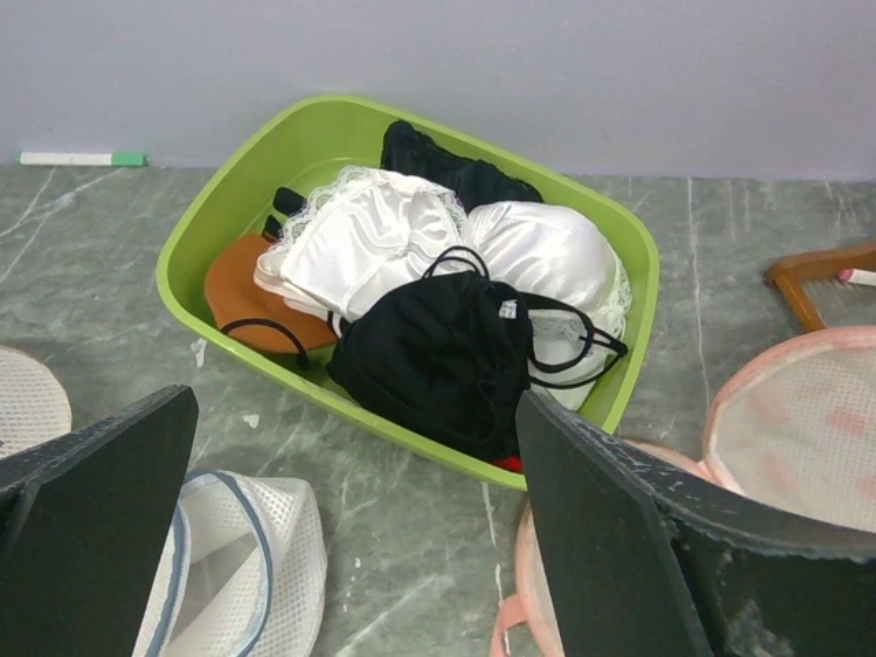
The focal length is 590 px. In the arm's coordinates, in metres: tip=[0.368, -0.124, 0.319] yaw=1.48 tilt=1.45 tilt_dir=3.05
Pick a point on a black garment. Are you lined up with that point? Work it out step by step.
Black garment: at (415, 156)
Spot straight below the gripper: (333, 591)
Gap right in the image: about 0.048 m
Gap up in the image: about 0.320 m
Image right, in the arm's axes = (cos(yaw), sin(yaw)) = (cos(1.48), sin(1.48)) = (0.091, 0.996)
Image up, in the arm's axes = (-sin(yaw), cos(yaw)) = (-0.996, 0.091)
Move = gap right * image right + gap up * image up = 0.048 * (0.091, 0.996) + 0.320 * (-0.996, 0.091) = (-0.314, 0.077) m
Target = tip + move = (0.368, -0.124) + (-0.314, 0.077) = (0.054, -0.047) m
Distance to move = sqrt((-0.314)^2 + 0.077^2) = 0.323 m
Lined up (within 0.02 m)? 0.323 >= 0.02, so no
